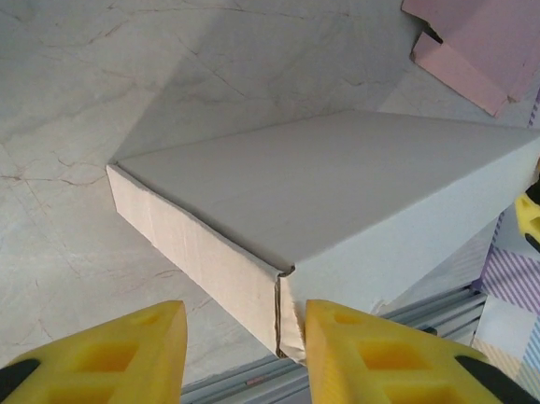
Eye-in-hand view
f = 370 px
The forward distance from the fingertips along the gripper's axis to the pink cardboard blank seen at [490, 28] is 33.7 centimetres.
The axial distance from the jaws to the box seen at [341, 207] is 3.9 centimetres.
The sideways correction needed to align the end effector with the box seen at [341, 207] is 3.3 centimetres right.
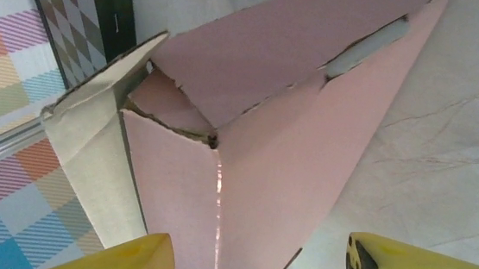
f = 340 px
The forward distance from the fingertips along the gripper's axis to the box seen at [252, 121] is 0.8 centimetres.
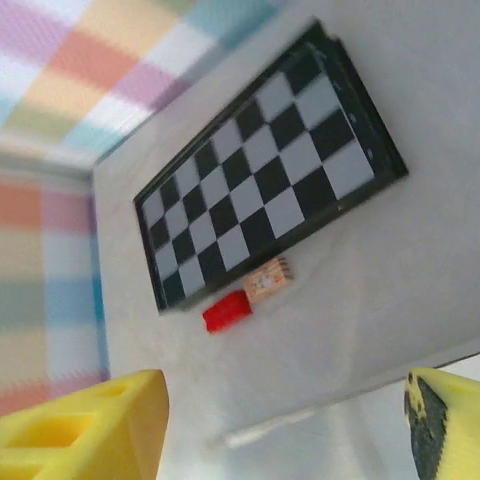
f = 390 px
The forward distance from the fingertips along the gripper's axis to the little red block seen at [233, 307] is 31.2 centimetres.
